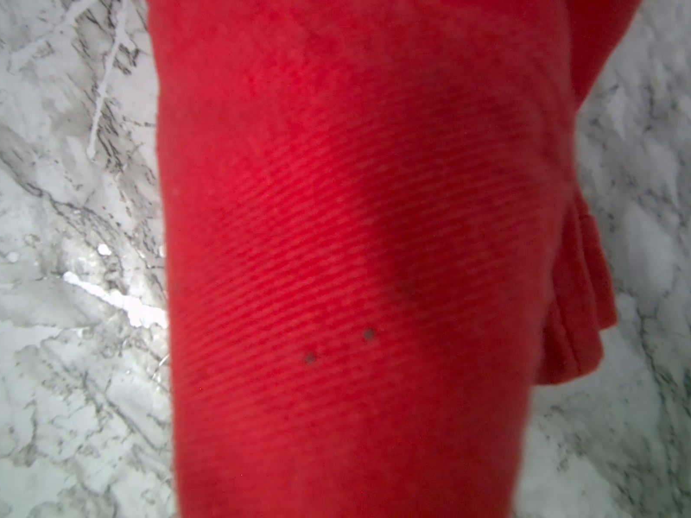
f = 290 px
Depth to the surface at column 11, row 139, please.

11.3 cm

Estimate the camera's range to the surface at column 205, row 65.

6.8 cm

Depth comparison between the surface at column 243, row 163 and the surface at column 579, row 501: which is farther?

the surface at column 579, row 501

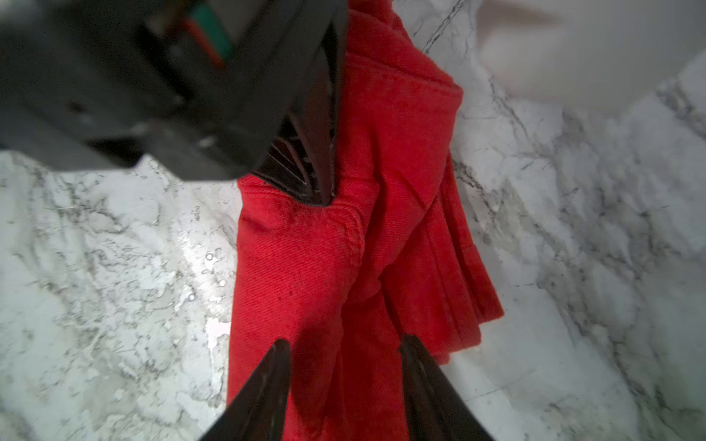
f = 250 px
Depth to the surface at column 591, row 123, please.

18.9 cm

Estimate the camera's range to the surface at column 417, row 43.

19.7 cm

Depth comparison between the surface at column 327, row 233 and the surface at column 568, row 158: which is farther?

the surface at column 568, row 158

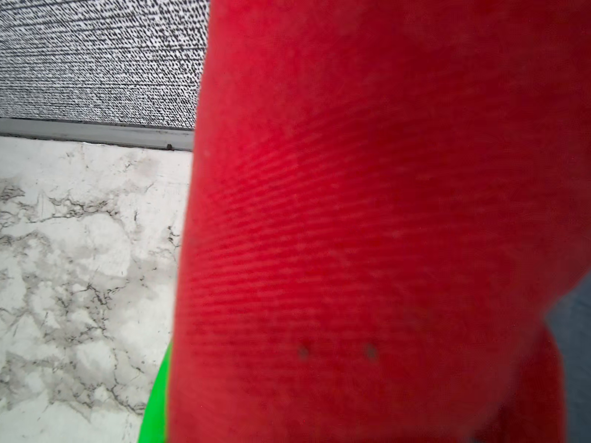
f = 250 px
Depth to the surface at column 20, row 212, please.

26.3 cm

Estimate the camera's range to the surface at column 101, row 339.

20.5 cm

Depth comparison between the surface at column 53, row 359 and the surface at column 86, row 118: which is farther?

the surface at column 86, row 118

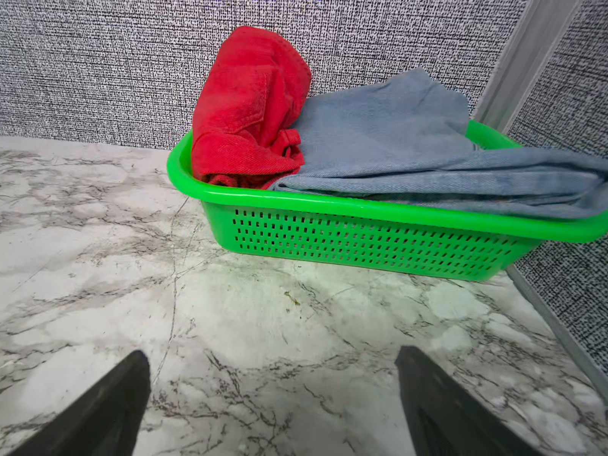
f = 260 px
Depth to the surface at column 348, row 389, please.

19.4 cm

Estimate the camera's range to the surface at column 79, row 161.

39.2 cm

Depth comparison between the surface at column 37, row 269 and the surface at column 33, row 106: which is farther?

the surface at column 33, row 106

